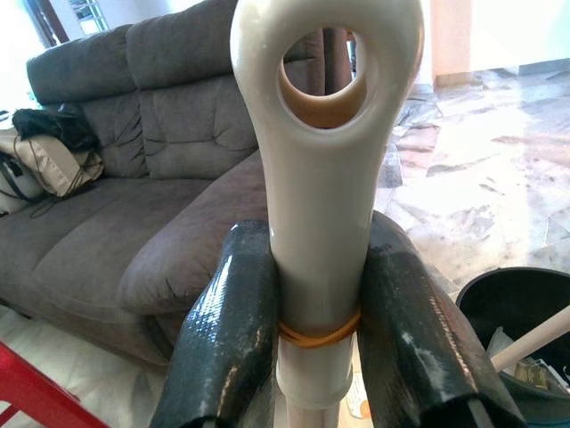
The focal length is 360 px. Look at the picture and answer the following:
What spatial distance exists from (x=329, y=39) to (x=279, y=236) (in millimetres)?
1090

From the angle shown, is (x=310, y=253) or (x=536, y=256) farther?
(x=536, y=256)

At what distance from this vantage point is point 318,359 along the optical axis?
3.48 inches

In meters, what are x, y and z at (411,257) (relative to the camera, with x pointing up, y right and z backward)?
(-0.009, 0.025, -0.073)

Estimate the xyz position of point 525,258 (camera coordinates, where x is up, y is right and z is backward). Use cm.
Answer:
(-14.2, 75.9, -114.5)

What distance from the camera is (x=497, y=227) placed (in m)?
1.292

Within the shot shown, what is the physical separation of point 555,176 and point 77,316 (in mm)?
1756

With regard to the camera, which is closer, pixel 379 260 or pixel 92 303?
pixel 379 260

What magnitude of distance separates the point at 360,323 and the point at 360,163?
0.037 m

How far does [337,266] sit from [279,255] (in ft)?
0.038

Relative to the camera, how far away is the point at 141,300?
2.280 feet

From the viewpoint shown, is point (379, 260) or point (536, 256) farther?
point (536, 256)

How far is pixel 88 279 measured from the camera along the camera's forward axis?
2.938ft

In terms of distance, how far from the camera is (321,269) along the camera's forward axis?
7.2 cm

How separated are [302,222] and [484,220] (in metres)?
1.471

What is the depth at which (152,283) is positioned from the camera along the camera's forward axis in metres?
0.671

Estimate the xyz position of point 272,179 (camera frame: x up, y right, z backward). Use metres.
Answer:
(0.006, -0.002, -0.066)

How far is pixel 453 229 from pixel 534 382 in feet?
2.129

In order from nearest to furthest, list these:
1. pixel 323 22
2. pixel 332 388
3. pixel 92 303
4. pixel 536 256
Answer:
pixel 323 22 < pixel 332 388 < pixel 92 303 < pixel 536 256

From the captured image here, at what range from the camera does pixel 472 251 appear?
122.6 cm

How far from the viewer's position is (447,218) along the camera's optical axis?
55.32 inches

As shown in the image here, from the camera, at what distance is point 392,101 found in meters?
0.061

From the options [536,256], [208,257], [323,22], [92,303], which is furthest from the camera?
[536,256]
